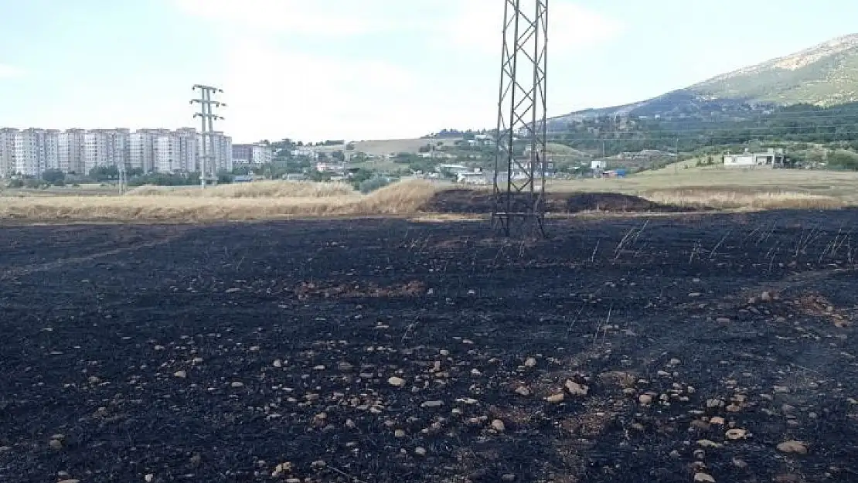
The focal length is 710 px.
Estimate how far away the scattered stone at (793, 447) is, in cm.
525.8
